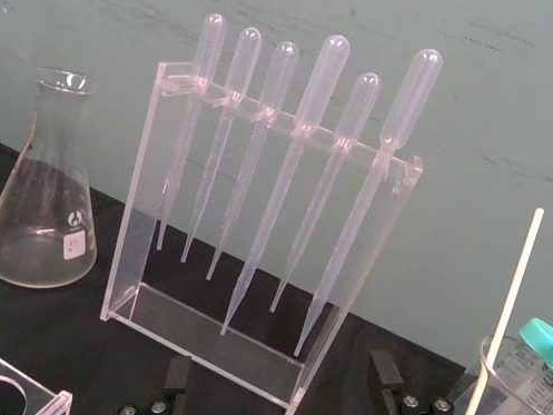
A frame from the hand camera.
Q: Let me know the depth of point (26,344). Use a full sentence.
A: Relative to the camera, point (26,344) sits at a depth of 0.27 meters.
Q: the depth at point (286,323)? Use a full sentence.
A: Point (286,323) appears at a camera distance of 0.39 meters.
Q: Give me the depth of point (67,248). Use a full sentence.
A: The range from the camera to point (67,248) is 0.32 meters.
Q: Which one is closer up, point (63,204) or point (305,84)? Use a full sentence.
A: For point (63,204) versus point (305,84), closer to the camera is point (63,204).
Q: Tell me whether point (263,224) is closer to the camera than point (167,255). (yes/no)
A: yes
Q: Roughly how far is point (263,224) from point (63,204) in the actual scene? Use a full sentence.
A: Point (263,224) and point (63,204) sit about 0.15 meters from each other.
